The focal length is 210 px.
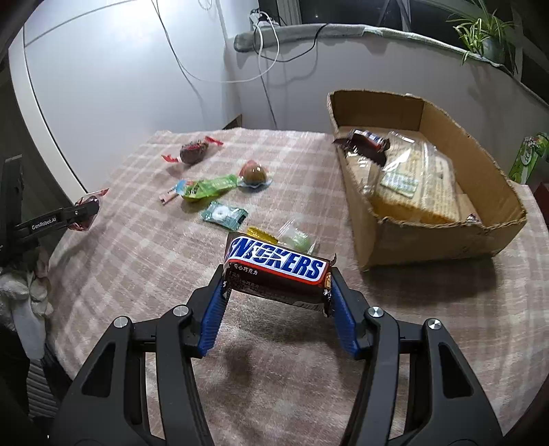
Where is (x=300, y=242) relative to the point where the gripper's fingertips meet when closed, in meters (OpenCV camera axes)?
(0.018, -0.016, 0.036)

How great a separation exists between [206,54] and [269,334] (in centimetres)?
71.4

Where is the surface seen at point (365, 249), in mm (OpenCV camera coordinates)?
(59, 22, 129)

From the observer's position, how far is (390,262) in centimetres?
12.9

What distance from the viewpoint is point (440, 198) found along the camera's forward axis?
0.130 meters

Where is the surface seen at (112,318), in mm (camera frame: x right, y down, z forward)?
(-154, 96, 137)

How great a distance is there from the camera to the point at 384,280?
140 millimetres

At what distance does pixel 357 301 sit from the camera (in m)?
0.083

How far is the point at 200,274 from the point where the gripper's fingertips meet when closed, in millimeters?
74

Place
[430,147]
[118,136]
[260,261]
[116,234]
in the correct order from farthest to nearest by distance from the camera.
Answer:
[118,136] > [116,234] > [430,147] > [260,261]

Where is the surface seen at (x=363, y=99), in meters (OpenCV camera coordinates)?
(0.130, -0.176, 0.261)

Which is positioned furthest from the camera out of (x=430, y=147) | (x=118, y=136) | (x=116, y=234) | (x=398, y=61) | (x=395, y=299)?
(x=398, y=61)

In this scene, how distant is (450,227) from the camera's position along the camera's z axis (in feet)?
0.285

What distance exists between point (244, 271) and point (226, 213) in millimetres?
111

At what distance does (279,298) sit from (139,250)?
0.559 feet

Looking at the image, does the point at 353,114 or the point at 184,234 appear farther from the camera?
the point at 353,114

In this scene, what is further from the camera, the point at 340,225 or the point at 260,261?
the point at 340,225

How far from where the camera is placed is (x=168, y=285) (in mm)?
159

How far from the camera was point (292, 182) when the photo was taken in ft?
0.749

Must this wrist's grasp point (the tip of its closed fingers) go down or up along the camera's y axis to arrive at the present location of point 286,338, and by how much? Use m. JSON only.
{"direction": "down", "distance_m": 0.043}

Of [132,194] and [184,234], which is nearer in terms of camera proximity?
[184,234]

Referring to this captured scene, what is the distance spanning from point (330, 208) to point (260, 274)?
4.63 inches

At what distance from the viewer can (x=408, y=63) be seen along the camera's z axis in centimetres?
38.6

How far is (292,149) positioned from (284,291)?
218mm

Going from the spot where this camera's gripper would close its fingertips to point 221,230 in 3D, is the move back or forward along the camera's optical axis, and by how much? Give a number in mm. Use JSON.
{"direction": "forward", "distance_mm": 67}

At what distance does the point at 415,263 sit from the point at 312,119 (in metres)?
0.641

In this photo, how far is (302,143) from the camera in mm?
280
